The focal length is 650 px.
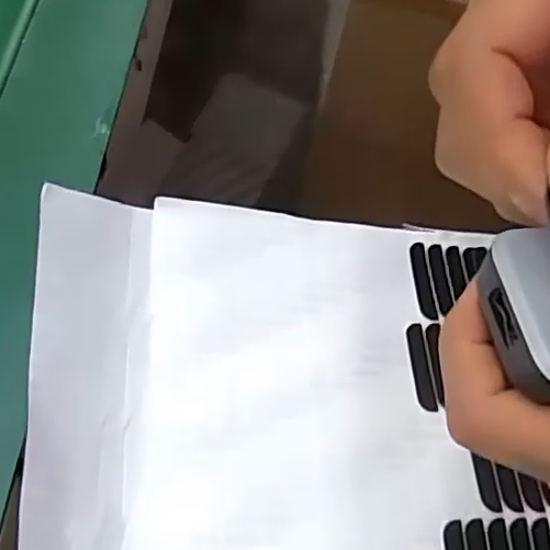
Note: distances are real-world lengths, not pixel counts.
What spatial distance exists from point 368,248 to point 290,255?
0.129 ft

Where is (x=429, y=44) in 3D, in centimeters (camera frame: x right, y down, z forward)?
(13.8, -20.9, 59.9)

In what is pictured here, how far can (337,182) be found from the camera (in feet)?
2.450

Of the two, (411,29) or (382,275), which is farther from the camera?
(411,29)

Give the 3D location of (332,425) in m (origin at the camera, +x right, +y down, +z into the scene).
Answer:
(0.021, 0.058, 0.257)

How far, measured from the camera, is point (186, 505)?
22.4 cm

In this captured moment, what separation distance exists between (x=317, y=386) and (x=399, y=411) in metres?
0.036

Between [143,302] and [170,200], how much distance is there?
4.7 cm

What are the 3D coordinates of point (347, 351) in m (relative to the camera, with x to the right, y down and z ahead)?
(0.029, 0.032, 0.273)

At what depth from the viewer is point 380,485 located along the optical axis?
9.92 inches

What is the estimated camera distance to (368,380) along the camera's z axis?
0.890 ft

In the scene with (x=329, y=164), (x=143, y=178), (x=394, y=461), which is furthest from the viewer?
(x=143, y=178)

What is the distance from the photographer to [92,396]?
23.0cm

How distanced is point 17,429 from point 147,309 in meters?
0.065

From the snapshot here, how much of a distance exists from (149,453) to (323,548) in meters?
0.070

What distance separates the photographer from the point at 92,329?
0.238m

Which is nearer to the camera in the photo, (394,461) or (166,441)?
(166,441)

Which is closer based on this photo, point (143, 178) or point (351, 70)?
point (351, 70)

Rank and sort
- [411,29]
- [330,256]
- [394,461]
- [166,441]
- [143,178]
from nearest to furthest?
[166,441], [394,461], [330,256], [411,29], [143,178]

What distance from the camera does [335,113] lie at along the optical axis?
0.677 metres

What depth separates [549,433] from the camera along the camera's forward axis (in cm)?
15.3

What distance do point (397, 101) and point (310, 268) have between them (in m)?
0.428

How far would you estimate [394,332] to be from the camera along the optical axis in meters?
0.285
